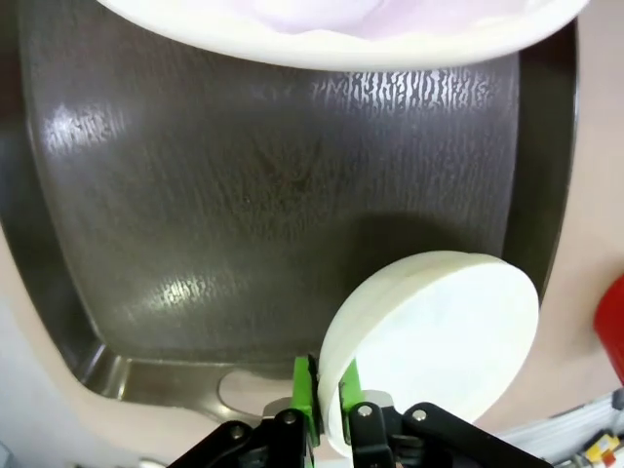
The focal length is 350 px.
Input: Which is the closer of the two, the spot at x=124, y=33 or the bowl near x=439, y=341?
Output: The spot at x=124, y=33
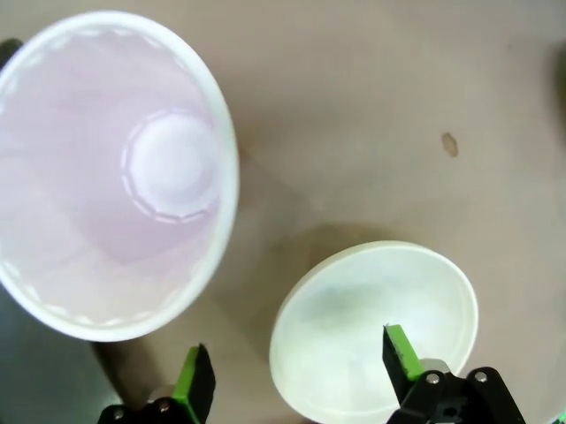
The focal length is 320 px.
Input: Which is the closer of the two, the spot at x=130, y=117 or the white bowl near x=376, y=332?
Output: The spot at x=130, y=117
